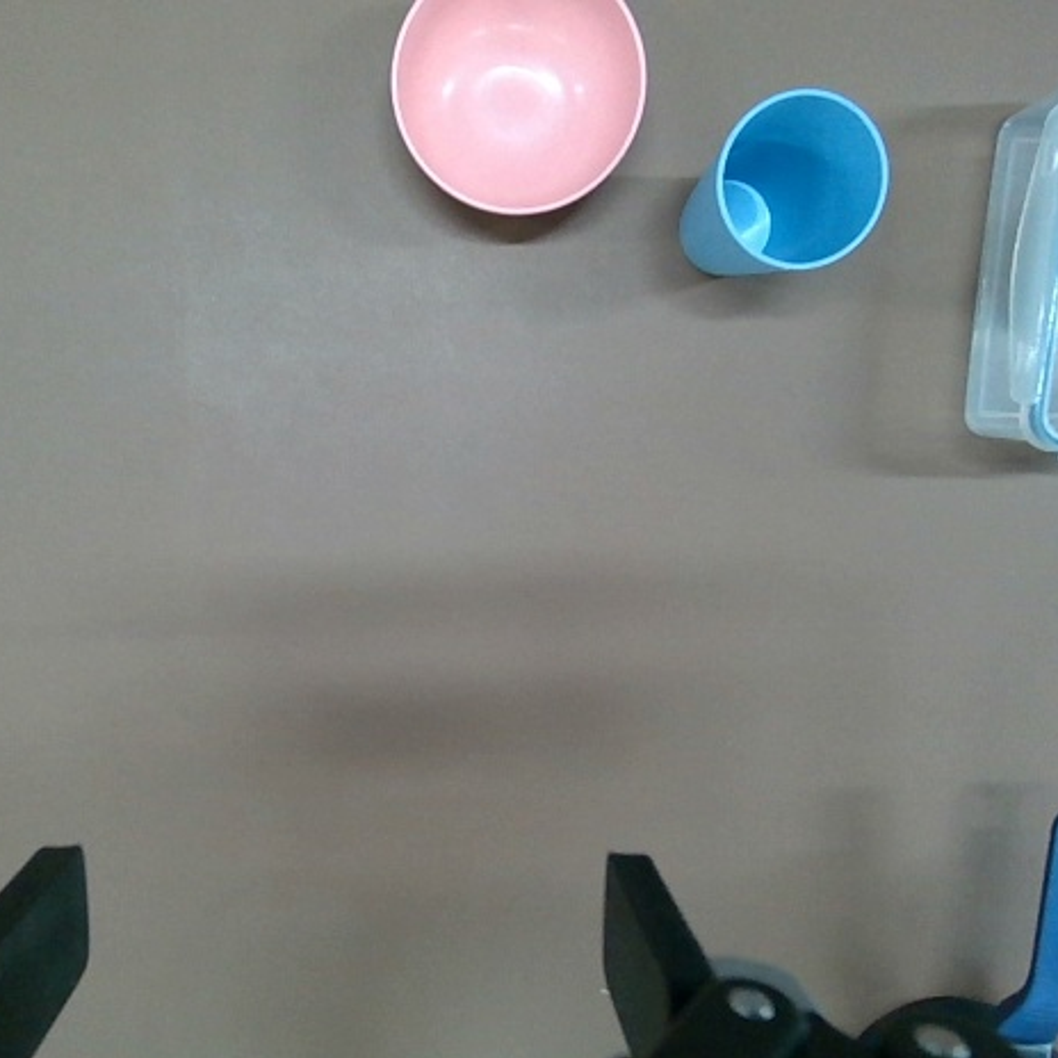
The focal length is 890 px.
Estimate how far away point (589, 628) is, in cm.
55.7
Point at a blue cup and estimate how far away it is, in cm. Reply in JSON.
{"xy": [794, 192], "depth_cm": 48.8}
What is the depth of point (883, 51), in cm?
51.0
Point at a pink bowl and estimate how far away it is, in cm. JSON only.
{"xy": [514, 92], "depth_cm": 50.1}
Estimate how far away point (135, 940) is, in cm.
58.5
